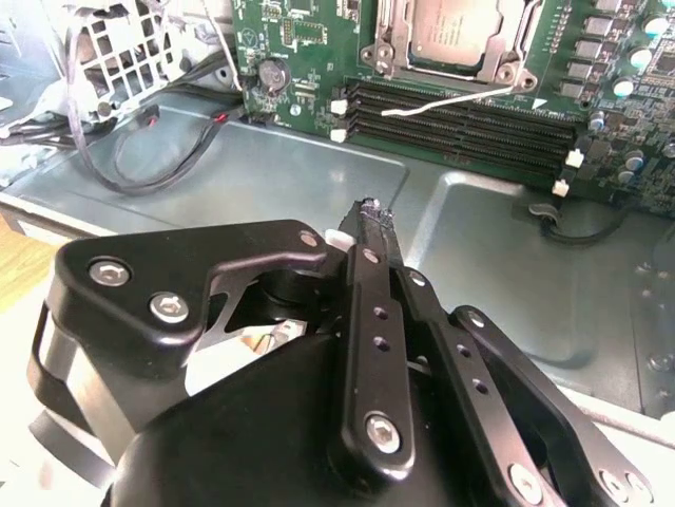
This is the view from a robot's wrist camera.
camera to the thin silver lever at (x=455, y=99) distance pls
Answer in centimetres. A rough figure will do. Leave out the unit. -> 25
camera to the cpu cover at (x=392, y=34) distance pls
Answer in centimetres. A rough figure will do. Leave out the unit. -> 23
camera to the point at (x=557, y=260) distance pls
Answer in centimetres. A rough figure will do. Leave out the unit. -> 23
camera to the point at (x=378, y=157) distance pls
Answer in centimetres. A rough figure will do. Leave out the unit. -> 29
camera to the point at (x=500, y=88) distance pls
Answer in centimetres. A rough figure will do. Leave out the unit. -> 23
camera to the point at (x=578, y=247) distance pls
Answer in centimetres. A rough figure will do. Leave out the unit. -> 23
